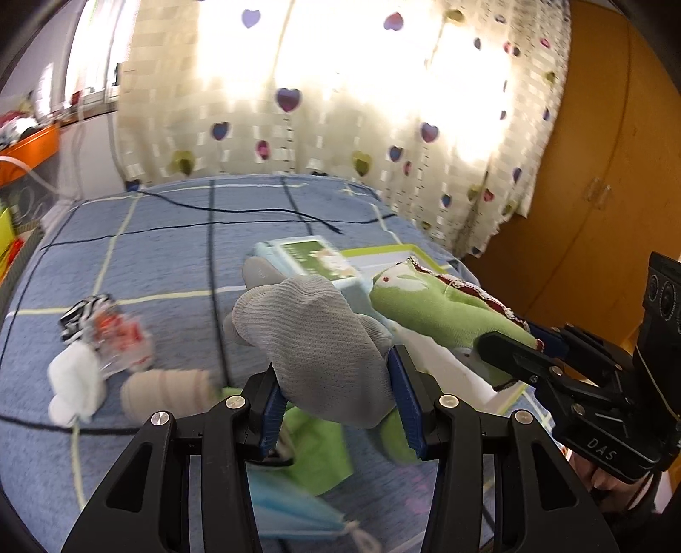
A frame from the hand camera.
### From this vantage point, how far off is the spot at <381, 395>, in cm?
11.0

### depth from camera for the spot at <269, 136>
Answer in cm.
53.3

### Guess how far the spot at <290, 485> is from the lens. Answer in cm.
14.9

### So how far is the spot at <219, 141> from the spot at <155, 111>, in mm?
173

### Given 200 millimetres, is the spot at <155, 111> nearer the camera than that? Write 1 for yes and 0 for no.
0

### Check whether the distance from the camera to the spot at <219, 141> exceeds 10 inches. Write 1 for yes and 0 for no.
1

